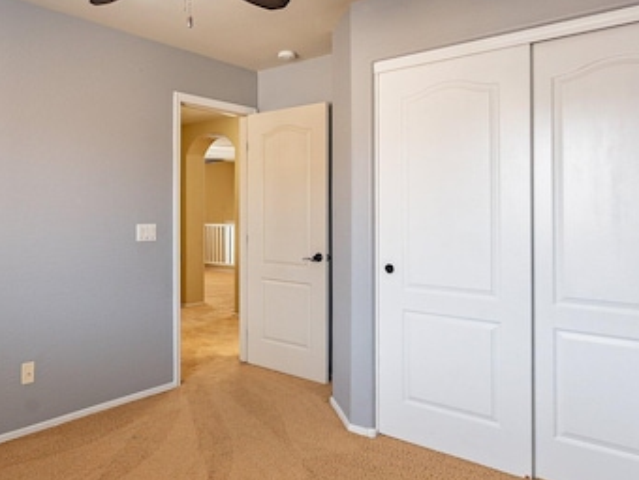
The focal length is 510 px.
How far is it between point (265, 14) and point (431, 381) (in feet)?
7.62

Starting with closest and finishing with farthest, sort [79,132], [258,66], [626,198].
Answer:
[626,198]
[79,132]
[258,66]

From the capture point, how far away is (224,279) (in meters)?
9.14

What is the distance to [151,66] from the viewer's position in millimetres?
3387

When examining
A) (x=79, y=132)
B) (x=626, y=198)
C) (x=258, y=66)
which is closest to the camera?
(x=626, y=198)

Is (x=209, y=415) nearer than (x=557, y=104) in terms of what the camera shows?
No

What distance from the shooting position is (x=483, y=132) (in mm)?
2748

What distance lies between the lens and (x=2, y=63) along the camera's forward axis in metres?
2.54

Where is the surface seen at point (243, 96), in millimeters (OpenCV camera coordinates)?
(-668, -1221, 4204)

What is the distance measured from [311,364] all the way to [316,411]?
2.06 ft

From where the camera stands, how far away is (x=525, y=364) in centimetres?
273

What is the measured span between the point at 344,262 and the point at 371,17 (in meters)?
1.46

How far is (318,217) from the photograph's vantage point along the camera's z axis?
390cm

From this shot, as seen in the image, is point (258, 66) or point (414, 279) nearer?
point (414, 279)

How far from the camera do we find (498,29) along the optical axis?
264 centimetres

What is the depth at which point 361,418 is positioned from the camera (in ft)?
10.2

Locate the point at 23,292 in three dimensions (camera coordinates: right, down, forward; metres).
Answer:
(-1.72, 0.31, 2.71)

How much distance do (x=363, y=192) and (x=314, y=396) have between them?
4.99ft

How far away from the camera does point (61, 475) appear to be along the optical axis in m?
2.38

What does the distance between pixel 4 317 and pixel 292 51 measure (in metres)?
2.72

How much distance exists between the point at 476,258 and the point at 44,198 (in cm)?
244

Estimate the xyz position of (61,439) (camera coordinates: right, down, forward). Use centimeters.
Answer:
(-146, 112, 273)
